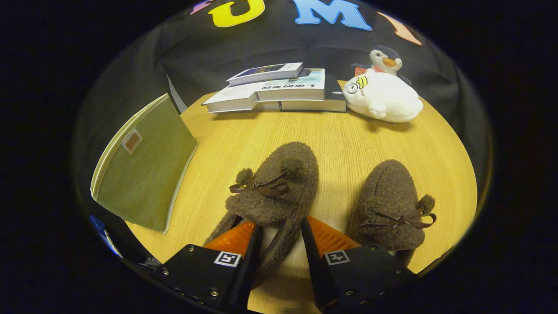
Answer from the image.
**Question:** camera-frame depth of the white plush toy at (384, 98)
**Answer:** 0.201 meters

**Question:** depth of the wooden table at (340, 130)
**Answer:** 0.260 meters

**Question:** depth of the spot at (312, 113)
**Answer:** 0.309 meters

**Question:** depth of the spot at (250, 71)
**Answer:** 0.401 meters

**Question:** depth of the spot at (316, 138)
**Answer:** 0.257 meters

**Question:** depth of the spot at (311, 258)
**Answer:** 0.070 meters

